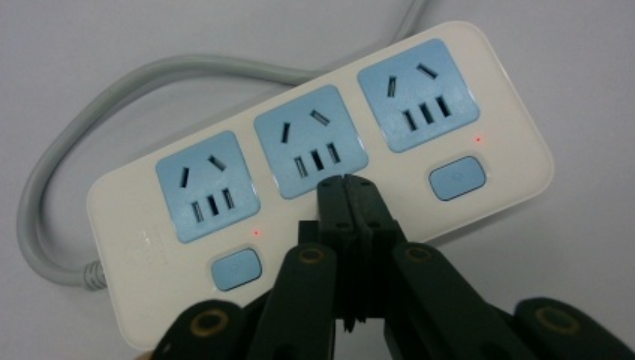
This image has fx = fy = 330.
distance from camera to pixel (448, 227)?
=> 11.0 cm
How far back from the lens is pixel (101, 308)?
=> 15.0 cm
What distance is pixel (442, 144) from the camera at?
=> 11.3 cm
